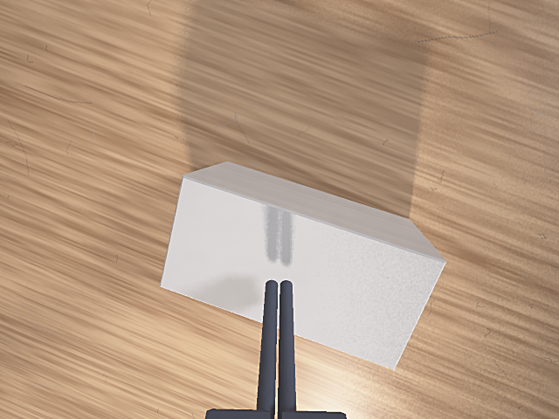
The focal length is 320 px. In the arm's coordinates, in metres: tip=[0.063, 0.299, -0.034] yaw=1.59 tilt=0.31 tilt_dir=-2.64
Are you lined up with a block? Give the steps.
Block: pixel (309, 244)
Where the gripper would land: (282, 280)
Gap right in the picture ≈ 0.010 m
Gap up in the picture ≈ 0.016 m
Picture right, in the arm's axes = (cos(yaw), sin(yaw)) = (cos(1.59), sin(1.59)) = (-0.019, 1.000)
Picture up, in the arm's axes = (-sin(yaw), cos(yaw)) = (-1.000, -0.019)
Move = gap right × picture right + gap up × picture up = 0.010 × (-0.019, 1.000) + 0.016 × (-1.000, -0.019) = (-0.016, 0.010) m
New position = tip + move = (0.063, 0.299) + (-0.016, 0.010) = (0.047, 0.309) m
Length of the move = √((-0.016)² + 0.010²) = 0.019 m
Lined up (within 0.02 m)? 0.019 < 0.02, so yes
